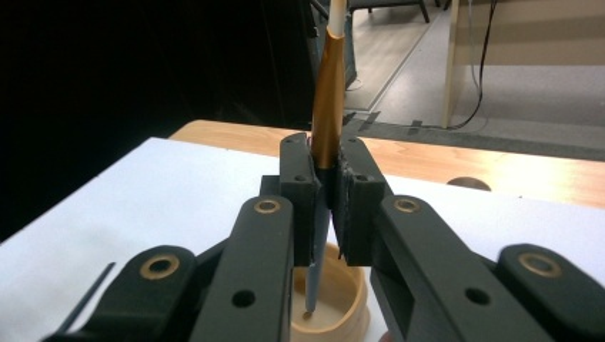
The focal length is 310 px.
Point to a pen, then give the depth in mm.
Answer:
(328, 107), 92 mm

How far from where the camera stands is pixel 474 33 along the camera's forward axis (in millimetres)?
1270

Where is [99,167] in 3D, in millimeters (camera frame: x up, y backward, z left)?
(12, -1125, 740)

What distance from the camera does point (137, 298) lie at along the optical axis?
5.1 centimetres

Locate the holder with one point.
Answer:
[343, 314]

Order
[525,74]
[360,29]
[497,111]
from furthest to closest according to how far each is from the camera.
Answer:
[360,29] → [525,74] → [497,111]

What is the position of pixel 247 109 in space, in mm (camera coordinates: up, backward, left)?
(325, -1634, 285)

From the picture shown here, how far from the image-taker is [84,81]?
104.6 centimetres

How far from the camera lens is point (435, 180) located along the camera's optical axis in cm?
38.7

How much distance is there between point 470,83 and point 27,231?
83.07 inches

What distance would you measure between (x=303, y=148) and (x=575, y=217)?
0.317 metres

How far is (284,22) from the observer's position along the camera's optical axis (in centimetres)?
134.5

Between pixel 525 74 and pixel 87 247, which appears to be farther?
pixel 525 74

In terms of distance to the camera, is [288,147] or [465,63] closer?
[288,147]

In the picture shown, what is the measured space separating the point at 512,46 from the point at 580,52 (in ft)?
0.704

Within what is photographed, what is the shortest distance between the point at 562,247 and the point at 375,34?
3062 mm

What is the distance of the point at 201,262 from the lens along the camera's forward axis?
65 mm

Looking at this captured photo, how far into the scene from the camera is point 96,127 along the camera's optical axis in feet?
3.599

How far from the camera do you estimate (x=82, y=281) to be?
0.346 meters
